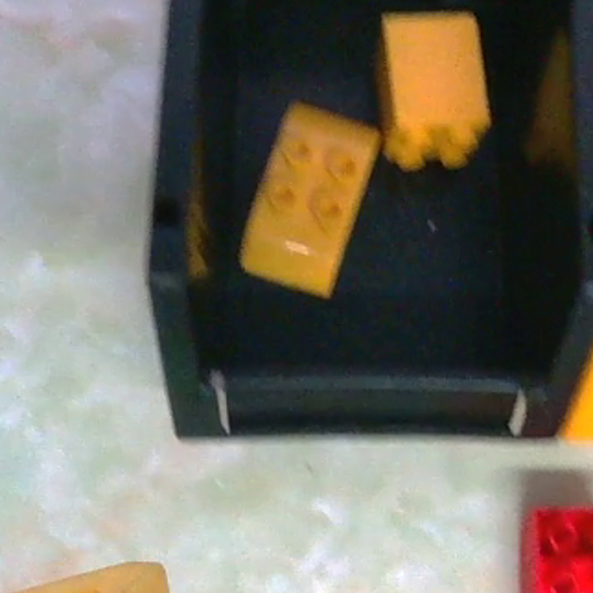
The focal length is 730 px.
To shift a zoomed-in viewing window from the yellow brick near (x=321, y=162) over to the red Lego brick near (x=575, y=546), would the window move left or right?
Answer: Right.
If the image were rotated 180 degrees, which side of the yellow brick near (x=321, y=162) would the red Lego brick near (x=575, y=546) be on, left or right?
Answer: Left.
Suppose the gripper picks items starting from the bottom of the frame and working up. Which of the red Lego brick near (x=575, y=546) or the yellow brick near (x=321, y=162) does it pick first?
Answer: The red Lego brick.
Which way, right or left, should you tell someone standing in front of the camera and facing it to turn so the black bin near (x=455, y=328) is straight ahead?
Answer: Left.
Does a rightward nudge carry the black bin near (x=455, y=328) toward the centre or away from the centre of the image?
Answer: Away from the centre.
